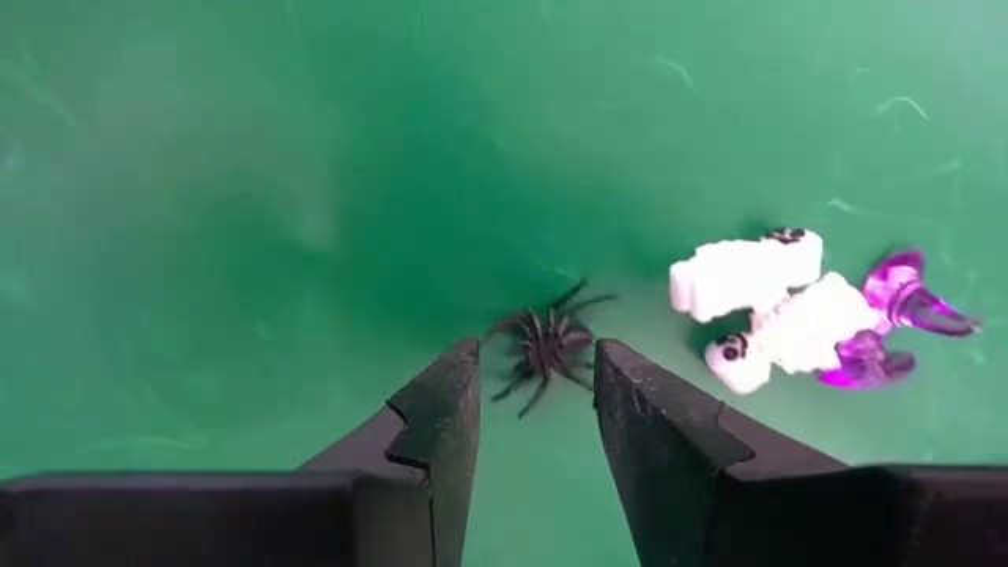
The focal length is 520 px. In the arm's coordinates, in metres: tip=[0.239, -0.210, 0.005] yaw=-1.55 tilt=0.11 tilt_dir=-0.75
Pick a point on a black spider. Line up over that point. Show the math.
Black spider: at (544, 340)
Where the gripper would land: (542, 345)
Gap right in the image ≈ 0.000 m
Gap up in the image ≈ 0.001 m
Image right, in the arm's axes = (cos(yaw), sin(yaw)) = (cos(-1.55), sin(-1.55)) = (0.021, -1.000)
Image up, in the arm's axes = (-sin(yaw), cos(yaw)) = (1.000, 0.021)
Move = gap right × image right + gap up × image up = 0.000 × (0.021, -1.000) + 0.001 × (1.000, 0.021) = (0.001, 0.000) m
Target = tip + move = (0.239, -0.210) + (0.001, 0.000) = (0.240, -0.210) m
Distance to move = √(0.001² + 0.000²) = 0.001 m
Already lined up (within 0.02 m)? 0.001 < 0.02, so yes
